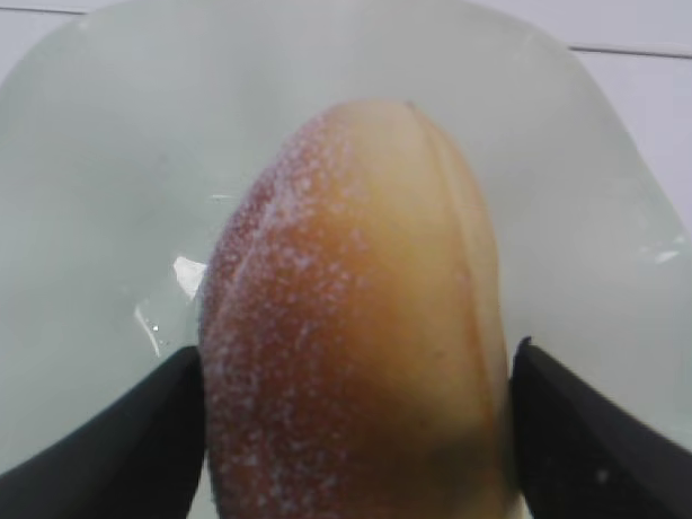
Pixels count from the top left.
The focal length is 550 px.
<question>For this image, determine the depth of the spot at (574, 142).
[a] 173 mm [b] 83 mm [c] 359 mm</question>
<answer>[a]</answer>
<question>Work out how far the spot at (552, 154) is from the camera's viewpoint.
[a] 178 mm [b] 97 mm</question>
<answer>[a]</answer>
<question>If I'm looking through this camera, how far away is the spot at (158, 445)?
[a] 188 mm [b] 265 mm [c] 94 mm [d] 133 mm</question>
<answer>[c]</answer>
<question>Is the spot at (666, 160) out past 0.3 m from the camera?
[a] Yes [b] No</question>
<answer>[b]</answer>
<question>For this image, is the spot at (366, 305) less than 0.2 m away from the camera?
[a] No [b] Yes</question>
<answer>[b]</answer>
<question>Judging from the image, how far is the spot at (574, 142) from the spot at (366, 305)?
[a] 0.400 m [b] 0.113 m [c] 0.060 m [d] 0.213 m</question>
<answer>[b]</answer>
